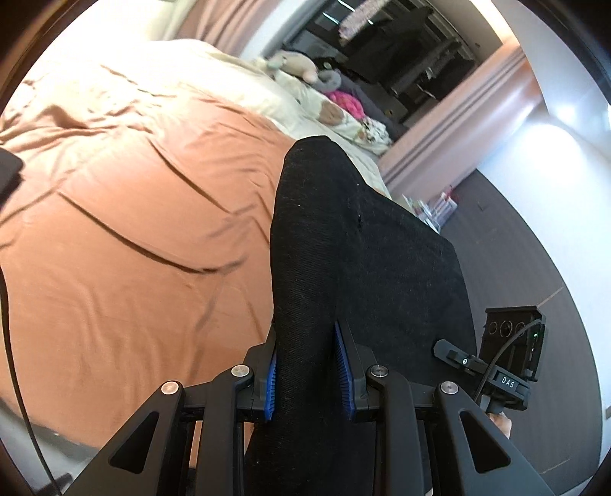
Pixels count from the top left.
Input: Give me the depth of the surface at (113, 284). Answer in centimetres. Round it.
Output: 23 centimetres
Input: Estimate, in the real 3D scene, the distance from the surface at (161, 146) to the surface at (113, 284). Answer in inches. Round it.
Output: 15 inches
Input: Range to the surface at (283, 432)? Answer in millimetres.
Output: 86 millimetres
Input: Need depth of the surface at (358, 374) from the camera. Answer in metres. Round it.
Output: 0.08 metres
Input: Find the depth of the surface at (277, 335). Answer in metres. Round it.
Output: 0.10 metres
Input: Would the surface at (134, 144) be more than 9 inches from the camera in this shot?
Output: yep
